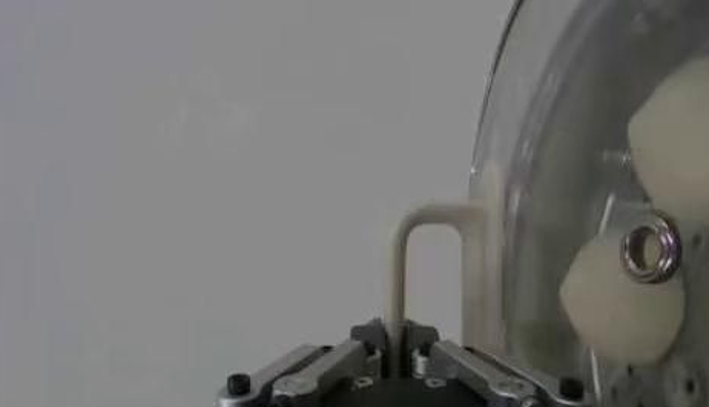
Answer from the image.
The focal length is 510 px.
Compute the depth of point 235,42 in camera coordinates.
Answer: 56.0cm
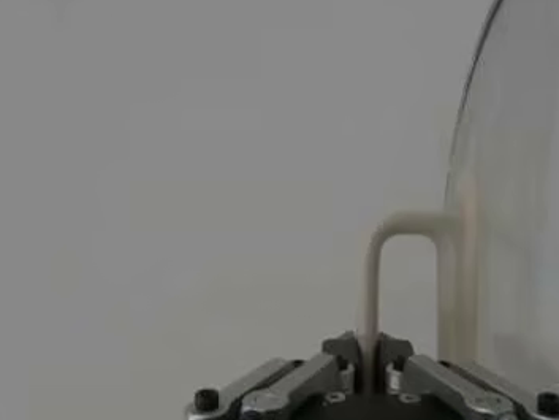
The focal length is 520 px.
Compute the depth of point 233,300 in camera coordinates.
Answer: 51.8cm
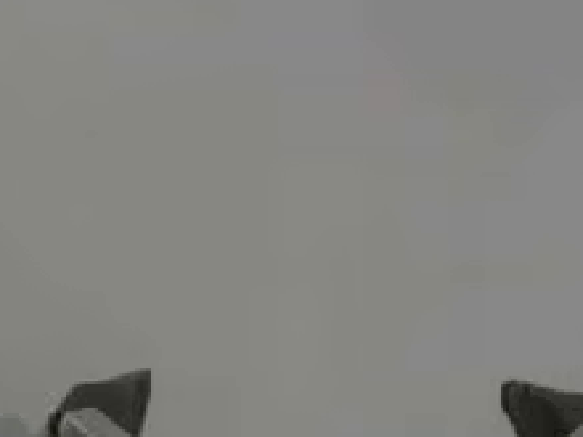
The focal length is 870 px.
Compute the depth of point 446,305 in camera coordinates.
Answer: 66.5cm
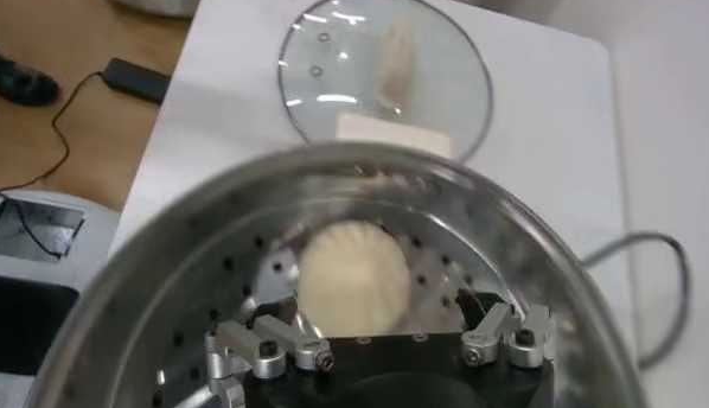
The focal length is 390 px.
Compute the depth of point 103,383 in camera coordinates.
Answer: 19.7cm
